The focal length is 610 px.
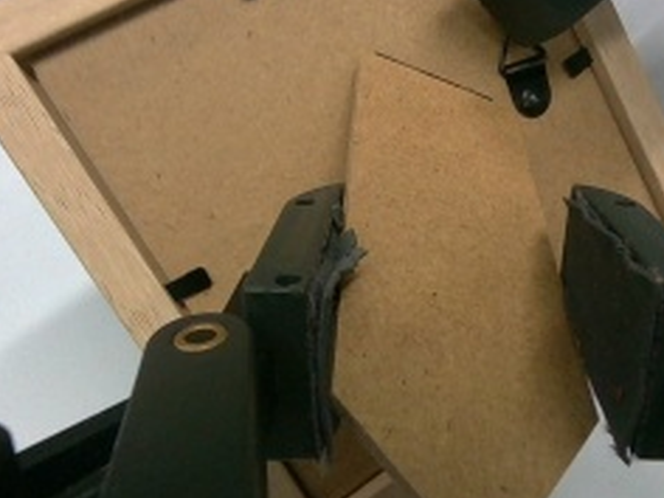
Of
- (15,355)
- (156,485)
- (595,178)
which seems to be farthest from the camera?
(15,355)

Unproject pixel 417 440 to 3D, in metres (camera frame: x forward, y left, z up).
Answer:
(0.070, -0.010, -0.022)

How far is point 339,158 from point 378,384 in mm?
55

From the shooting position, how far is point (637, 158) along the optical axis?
0.142 meters

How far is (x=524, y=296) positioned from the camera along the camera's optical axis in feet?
0.288

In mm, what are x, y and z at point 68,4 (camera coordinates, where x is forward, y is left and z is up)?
(97, 41, 38)

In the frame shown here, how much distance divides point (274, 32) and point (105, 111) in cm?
3.5

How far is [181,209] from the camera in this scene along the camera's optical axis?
11.3 centimetres

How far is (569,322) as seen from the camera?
86 mm

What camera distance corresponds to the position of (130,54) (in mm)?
107

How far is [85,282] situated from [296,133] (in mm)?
127

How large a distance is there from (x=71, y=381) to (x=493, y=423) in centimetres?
14.9

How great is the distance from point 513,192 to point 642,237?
3.3 centimetres

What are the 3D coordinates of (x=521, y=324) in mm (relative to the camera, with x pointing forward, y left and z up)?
(85, -27, -11)

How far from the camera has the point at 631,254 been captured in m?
0.068

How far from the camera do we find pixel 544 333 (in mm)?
85

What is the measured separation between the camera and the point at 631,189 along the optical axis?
0.142 m

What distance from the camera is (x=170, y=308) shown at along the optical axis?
0.342 feet

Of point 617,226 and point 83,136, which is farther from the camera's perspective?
point 83,136

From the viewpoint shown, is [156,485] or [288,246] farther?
[288,246]

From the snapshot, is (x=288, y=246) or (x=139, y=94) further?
(x=139, y=94)

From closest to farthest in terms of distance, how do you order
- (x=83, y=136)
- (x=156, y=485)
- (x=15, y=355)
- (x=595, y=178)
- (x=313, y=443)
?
(x=156, y=485) < (x=313, y=443) < (x=83, y=136) < (x=595, y=178) < (x=15, y=355)

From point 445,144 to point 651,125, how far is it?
6.9 centimetres
